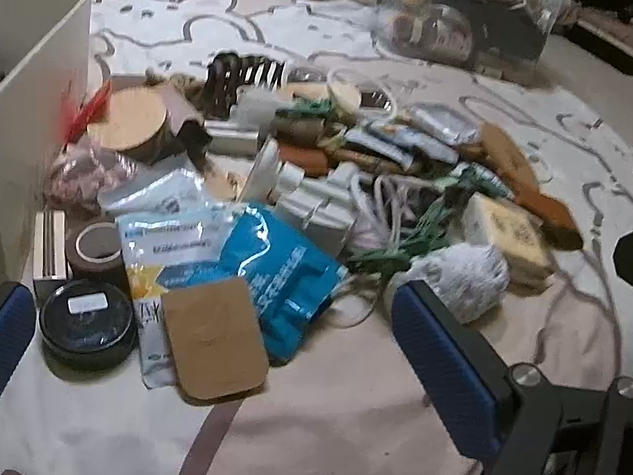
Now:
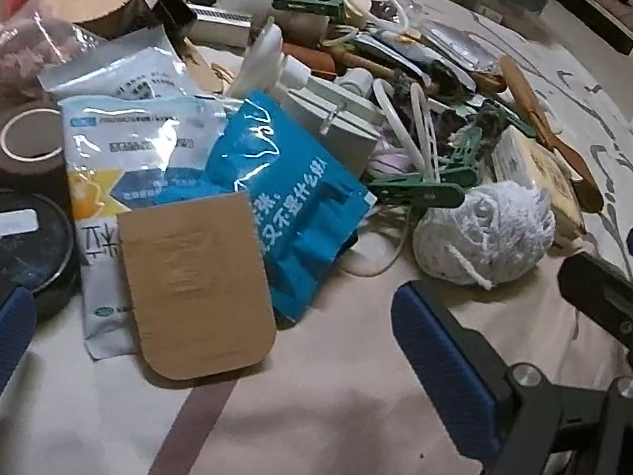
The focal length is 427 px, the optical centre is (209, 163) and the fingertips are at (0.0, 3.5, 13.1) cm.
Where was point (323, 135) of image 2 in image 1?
[304, 229]
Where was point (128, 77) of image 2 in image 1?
[163, 196]
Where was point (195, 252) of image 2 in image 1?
[211, 316]
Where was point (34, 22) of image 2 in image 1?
[89, 154]
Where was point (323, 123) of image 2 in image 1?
[303, 221]
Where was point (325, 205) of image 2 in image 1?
[304, 279]
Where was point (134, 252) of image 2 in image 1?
[172, 317]
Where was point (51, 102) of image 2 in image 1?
[108, 217]
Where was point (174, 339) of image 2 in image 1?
[199, 372]
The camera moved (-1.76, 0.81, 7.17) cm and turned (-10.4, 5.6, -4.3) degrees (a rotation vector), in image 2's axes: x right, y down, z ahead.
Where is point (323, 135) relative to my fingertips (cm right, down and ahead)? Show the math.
Same point in image 1: (304, 229)
Lens distortion: small
With the camera's turn undone = (304, 229) rotated by (10.4, -5.6, 4.3) degrees = (258, 156)
Disparity in x = 258 - 323 = -65 px
Pixels from centre = 258 - 209 = 49 px
Depth = (focal length * move right - pixels from centre * move ahead) / disparity = (427 * (-1.76) - 49 * 7.17) / (-65) = (-751.52 - 351.33) / (-65) = -1102.85 / (-65) = 17.0 cm
Right of the camera = (x - centre x) * depth / focal length = (323 - 209) * 17.0 / 427 = 4.5 cm
Down from the camera = (y - centre y) * depth / focal length = (135 - 163) * 17.0 / 427 = -1.1 cm
Offset = (right, down, depth) - fingertips = (4.5, -1.1, 17.0) - (0.0, 3.5, 13.1) = (4.5, -4.6, 3.9) cm
Between the fingers? no
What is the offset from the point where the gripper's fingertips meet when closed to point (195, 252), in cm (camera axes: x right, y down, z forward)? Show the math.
Same point in image 1: (211, 316)
Lens distortion: small
With the camera's turn undone = (211, 316) rotated by (10.4, -5.6, 4.3) degrees = (162, 232)
Disparity in x = 162 - 195 = -33 px
Pixels from centre = 162 - 209 = -47 px
Depth = (focal length * move right - pixels from centre * move ahead) / disparity = (427 * (-1.76) - (-47) * 7.17) / (-33) = (-751.52 - (-336.99)) / (-33) = -414.53 / (-33) = 12.6 cm
Right of the camera = (x - centre x) * depth / focal length = (195 - 209) * 12.6 / 427 = -0.4 cm
Down from the camera = (y - centre y) * depth / focal length = (252 - 163) * 12.6 / 427 = 2.6 cm
Offset = (right, down, depth) - fingertips = (-0.4, 2.6, 12.6) - (0.0, 3.5, 13.1) = (-0.4, -0.9, -0.5) cm
Between the fingers? yes
